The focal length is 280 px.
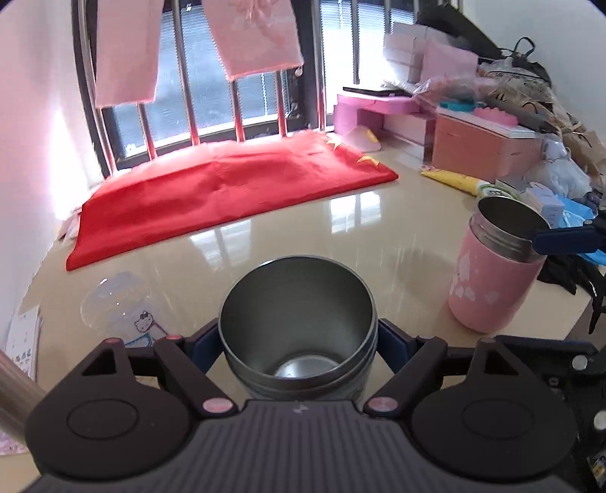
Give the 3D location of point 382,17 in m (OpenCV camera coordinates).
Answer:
(0.270, -0.792, 0.677)

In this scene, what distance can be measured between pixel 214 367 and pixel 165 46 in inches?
30.58

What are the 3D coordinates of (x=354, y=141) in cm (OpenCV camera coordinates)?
(14.0, -30.2, 71.4)

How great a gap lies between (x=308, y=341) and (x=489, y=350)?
0.121 meters

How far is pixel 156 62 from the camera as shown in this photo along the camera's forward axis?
486mm

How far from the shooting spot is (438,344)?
93 millimetres

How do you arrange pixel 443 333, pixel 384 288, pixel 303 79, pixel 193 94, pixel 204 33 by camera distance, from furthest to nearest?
1. pixel 303 79
2. pixel 193 94
3. pixel 204 33
4. pixel 384 288
5. pixel 443 333

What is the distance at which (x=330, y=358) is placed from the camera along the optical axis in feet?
0.598

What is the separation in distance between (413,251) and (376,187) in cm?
19.7

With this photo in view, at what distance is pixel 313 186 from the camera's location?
0.510 m

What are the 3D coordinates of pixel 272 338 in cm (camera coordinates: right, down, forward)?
(-1.9, 5.3, 17.2)

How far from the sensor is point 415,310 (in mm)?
272

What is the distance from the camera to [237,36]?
524 mm

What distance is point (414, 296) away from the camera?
0.944ft

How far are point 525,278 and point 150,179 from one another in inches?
24.85

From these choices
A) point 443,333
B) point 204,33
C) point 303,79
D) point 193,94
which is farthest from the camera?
point 303,79

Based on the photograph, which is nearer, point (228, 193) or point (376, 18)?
point (228, 193)

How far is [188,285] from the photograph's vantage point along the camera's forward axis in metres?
0.330

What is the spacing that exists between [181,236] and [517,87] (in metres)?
0.891

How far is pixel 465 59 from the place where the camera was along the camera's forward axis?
0.575 m

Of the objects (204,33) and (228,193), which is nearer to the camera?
(228,193)

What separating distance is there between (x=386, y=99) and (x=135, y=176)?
644 millimetres

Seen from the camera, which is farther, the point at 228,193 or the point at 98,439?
the point at 228,193
